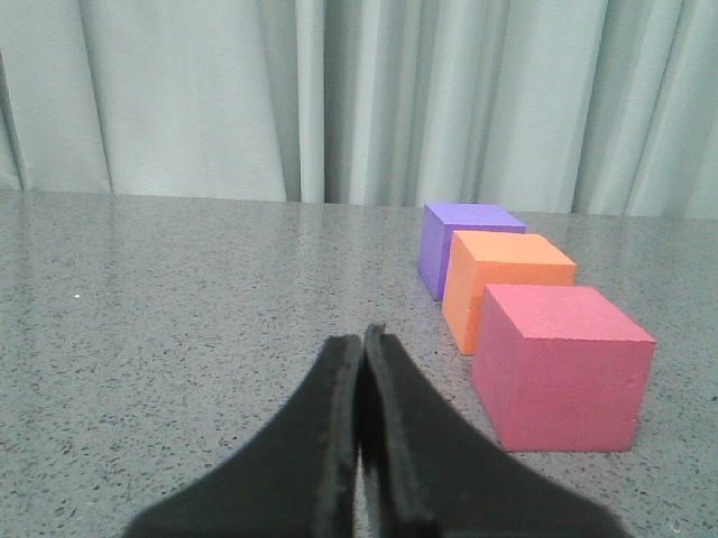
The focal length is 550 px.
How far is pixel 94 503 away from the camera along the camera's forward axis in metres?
0.21

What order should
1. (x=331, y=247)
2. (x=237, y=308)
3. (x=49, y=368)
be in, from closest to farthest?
1. (x=49, y=368)
2. (x=237, y=308)
3. (x=331, y=247)

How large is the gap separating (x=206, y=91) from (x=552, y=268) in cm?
44.3

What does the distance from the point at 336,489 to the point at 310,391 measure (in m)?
0.03

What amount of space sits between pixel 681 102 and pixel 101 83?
0.66m

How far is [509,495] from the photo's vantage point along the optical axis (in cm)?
6.2

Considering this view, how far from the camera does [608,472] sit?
9.54 inches

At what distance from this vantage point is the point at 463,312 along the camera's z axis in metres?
0.33

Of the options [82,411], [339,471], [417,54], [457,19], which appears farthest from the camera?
[417,54]

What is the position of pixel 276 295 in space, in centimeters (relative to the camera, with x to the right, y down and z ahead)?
(-6.0, 3.7, 39.7)

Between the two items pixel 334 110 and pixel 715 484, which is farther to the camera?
pixel 334 110

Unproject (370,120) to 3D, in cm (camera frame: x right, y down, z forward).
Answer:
(1.2, -14.1, 62.8)

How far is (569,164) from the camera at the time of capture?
2.195 ft

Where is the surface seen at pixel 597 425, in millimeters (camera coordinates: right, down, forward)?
(107, 82, 251)

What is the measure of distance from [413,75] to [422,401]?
0.60 meters

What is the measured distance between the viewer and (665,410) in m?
0.29

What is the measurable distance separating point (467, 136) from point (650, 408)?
0.42 m

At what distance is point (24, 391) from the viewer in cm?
27.2

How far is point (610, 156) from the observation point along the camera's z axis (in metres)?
0.67

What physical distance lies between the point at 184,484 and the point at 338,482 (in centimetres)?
18.0

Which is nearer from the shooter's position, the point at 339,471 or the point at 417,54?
the point at 339,471

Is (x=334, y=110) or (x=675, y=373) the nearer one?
(x=675, y=373)

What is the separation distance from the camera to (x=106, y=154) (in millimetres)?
628
